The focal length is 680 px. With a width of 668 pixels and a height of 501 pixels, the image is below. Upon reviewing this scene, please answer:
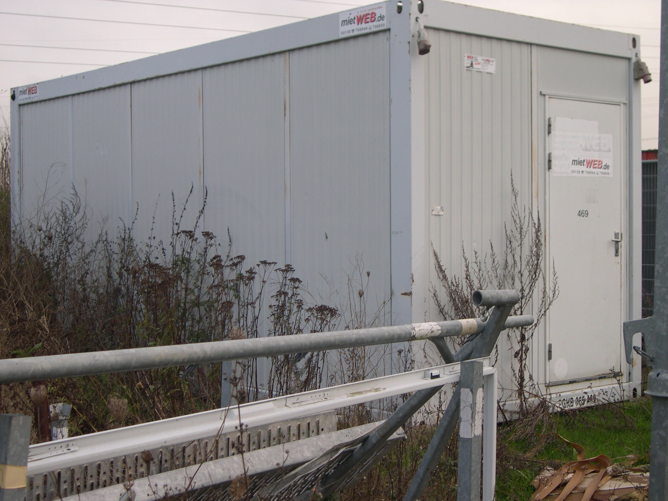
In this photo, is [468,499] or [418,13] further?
[418,13]

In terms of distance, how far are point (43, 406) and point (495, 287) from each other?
3.68 m

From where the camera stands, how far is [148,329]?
5.19m

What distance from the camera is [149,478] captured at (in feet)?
6.86

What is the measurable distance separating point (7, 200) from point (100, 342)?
20.7 feet

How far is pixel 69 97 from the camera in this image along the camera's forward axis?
786cm

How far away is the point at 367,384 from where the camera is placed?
88.0 inches

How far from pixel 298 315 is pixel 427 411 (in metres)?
1.92

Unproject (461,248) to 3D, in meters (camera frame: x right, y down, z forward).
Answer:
(0.98, -0.02, 5.21)

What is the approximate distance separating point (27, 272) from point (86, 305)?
2.25 ft

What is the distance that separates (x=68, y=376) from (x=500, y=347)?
431 centimetres

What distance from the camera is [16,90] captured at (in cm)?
855

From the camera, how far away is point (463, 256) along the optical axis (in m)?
5.21

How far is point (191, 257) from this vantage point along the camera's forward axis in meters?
6.45

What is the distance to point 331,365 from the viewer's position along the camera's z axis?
17.3 ft

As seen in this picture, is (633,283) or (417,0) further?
(633,283)

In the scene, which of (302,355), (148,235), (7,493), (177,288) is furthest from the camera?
(148,235)

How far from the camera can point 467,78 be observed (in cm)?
525

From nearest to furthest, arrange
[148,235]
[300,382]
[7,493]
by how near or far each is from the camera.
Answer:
1. [7,493]
2. [300,382]
3. [148,235]

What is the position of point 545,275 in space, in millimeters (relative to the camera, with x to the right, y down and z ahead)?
(1739, 202, 5586)

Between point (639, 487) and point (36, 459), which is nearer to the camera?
point (36, 459)

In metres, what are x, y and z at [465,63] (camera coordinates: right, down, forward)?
(1.01, -1.44, 5.22)

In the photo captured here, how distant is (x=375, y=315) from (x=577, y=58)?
114 inches
